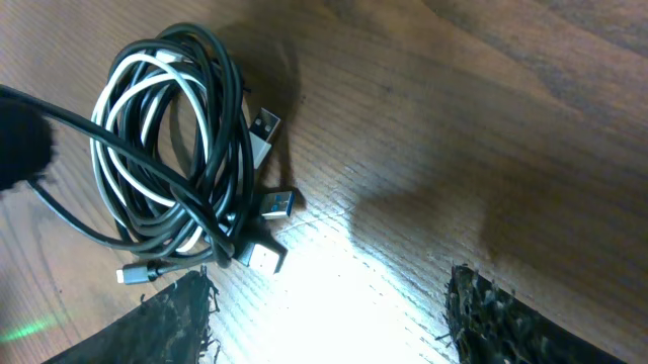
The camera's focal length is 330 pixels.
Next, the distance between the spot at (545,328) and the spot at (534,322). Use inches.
~0.1 inches
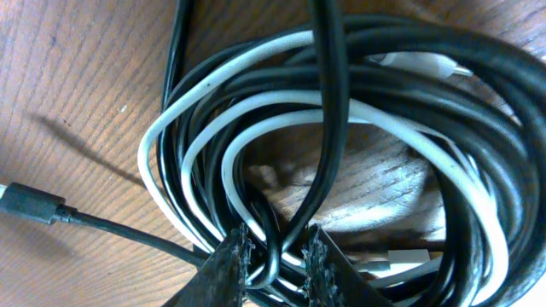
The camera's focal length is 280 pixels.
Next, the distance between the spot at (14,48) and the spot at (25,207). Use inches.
~2.6 inches
